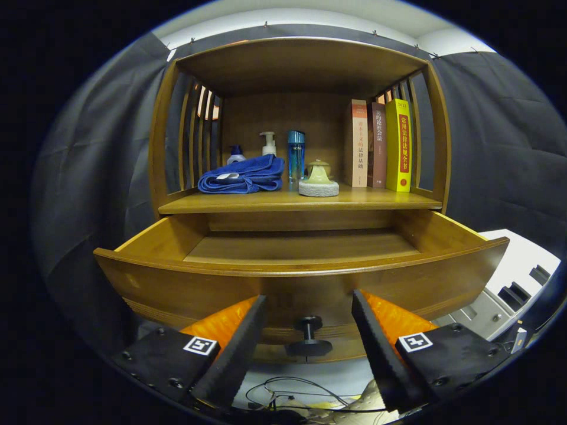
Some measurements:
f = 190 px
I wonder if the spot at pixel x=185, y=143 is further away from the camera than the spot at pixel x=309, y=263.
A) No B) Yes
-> B
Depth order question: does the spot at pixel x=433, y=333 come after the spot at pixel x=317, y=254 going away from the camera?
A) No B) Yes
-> A
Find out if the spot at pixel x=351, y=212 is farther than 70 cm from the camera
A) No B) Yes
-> A
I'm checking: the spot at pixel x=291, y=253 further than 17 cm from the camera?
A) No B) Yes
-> B
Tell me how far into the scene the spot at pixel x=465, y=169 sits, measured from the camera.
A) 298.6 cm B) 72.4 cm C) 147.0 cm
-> B
